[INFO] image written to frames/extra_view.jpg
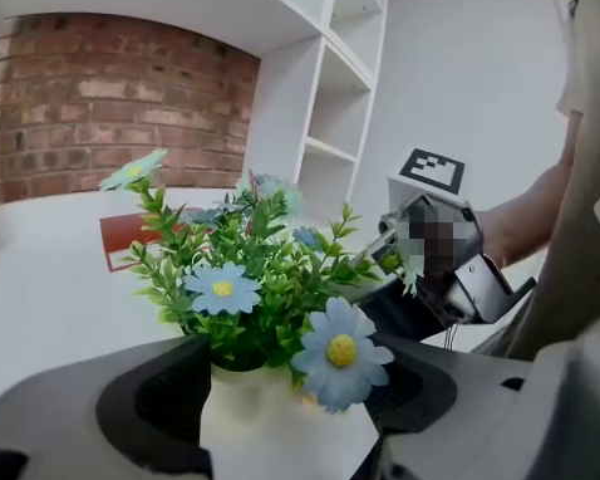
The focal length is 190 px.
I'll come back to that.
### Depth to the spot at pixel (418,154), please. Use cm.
15.8 cm

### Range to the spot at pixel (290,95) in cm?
40.1 cm

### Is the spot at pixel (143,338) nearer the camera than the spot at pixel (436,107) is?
yes

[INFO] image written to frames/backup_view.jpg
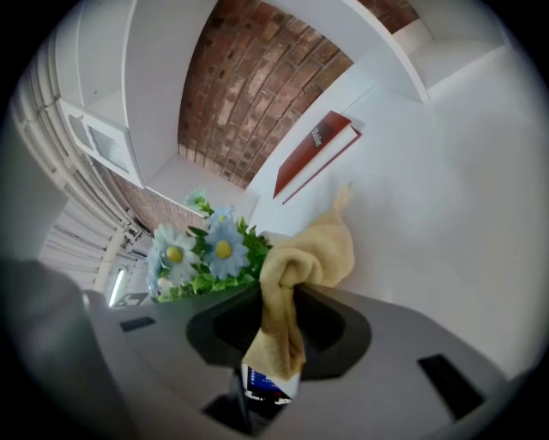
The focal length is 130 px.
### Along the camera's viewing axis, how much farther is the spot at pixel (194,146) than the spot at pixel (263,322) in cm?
48.2 cm

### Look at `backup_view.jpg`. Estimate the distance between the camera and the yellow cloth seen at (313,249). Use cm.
11.8 cm

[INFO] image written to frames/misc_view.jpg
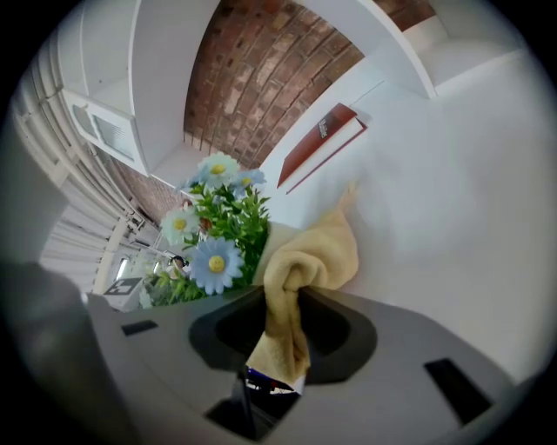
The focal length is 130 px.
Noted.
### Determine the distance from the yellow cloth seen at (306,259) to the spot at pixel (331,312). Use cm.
4.2 cm

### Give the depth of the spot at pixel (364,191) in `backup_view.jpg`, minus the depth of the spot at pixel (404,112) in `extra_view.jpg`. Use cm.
-56.4 cm

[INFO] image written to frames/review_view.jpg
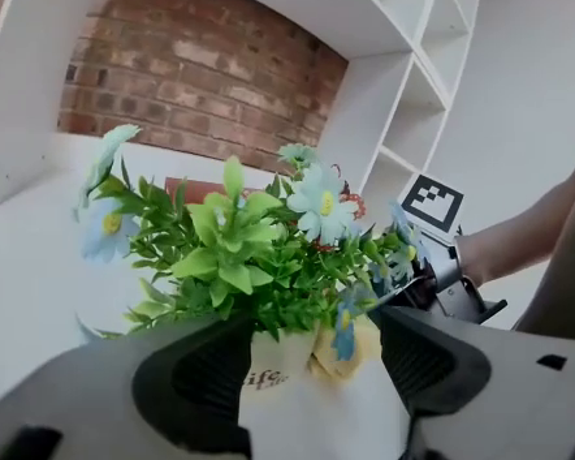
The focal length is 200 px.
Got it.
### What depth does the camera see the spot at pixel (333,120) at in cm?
53.0 cm

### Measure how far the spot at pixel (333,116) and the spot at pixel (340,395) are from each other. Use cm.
63.7 cm

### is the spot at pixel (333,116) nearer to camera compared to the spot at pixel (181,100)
no

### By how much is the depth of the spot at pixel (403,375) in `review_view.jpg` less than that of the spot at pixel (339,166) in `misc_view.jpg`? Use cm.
16.1 cm

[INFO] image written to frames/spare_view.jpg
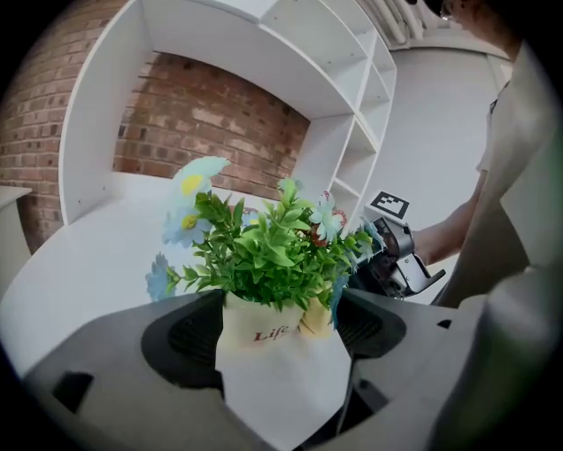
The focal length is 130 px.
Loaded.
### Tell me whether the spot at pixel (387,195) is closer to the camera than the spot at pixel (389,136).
yes

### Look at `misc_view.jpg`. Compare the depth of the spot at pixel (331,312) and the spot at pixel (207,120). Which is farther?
the spot at pixel (207,120)

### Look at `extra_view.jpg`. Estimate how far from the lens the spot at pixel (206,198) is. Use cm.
51.4 cm

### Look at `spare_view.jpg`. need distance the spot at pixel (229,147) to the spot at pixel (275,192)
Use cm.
32.2 cm

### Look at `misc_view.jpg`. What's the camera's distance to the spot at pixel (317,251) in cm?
11.6 cm

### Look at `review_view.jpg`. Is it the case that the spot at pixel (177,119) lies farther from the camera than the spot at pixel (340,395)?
yes

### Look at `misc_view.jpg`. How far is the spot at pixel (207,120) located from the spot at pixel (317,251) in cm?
73.9 cm

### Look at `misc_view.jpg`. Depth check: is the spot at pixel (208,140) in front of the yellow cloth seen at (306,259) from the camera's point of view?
no

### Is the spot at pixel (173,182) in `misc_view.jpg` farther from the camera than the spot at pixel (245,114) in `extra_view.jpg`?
no

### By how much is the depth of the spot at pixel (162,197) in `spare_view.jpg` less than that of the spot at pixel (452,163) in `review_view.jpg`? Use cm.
32.2 cm

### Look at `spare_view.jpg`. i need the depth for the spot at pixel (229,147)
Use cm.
48.8 cm

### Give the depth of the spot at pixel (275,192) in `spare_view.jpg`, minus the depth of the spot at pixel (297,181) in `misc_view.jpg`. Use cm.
37.8 cm

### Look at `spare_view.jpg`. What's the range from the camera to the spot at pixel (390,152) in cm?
71.2 cm

